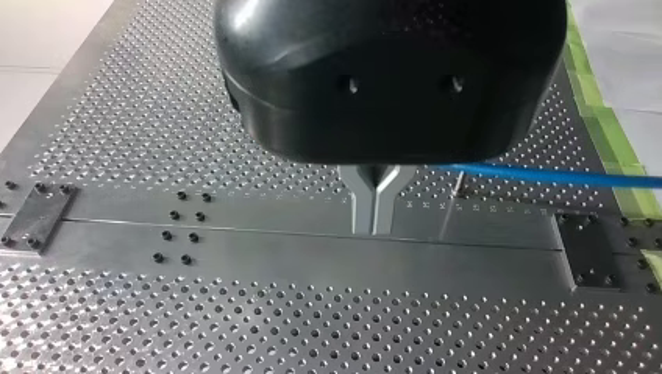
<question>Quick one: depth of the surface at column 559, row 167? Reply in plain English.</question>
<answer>In this image, the depth of the surface at column 559, row 167 is roughly 62.1 centimetres.</answer>
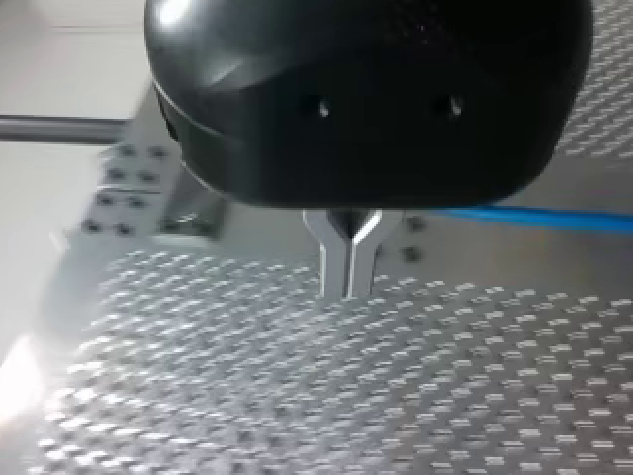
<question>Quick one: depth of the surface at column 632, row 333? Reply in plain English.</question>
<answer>In this image, the depth of the surface at column 632, row 333 is roughly 39.1 centimetres.</answer>
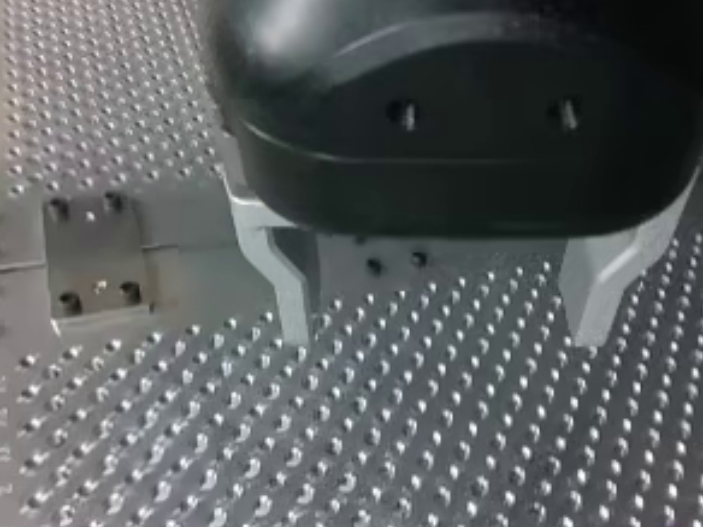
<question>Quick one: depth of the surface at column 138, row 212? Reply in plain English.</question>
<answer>In this image, the depth of the surface at column 138, row 212 is roughly 46.1 centimetres.</answer>
